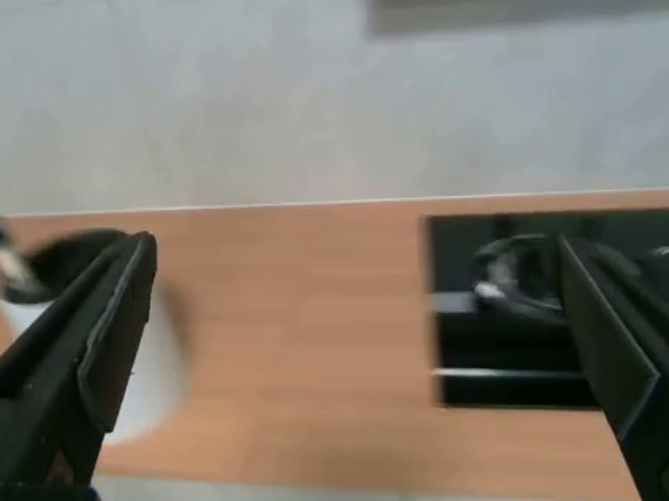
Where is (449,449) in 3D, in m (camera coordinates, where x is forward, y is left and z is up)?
(0.520, -0.116, -0.202)

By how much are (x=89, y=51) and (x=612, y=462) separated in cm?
96.8

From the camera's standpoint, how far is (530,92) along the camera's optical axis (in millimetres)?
855

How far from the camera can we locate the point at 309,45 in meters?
0.84

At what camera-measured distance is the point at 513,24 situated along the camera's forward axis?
0.80 meters

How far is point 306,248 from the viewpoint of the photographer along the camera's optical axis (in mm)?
865

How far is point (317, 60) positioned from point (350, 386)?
1.772 feet

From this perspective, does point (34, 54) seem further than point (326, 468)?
Yes

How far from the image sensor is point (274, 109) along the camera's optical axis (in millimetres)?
911

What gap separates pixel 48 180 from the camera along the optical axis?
1.05 meters

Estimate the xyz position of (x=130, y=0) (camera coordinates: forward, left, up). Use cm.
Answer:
(82.8, 33.4, 40.9)

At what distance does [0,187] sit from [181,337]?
2.215 ft

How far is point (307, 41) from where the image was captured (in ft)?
2.76

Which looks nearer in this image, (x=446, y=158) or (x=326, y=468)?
(x=326, y=468)

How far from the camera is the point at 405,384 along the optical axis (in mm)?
595

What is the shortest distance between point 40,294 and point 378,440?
14.24 inches

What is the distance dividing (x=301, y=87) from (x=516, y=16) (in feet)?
1.16

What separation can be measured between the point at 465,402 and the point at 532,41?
0.57 metres

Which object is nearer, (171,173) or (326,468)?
(326,468)

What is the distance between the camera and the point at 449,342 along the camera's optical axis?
0.65 m

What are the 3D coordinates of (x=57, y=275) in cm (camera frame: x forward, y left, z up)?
(51.0, 28.1, -2.6)
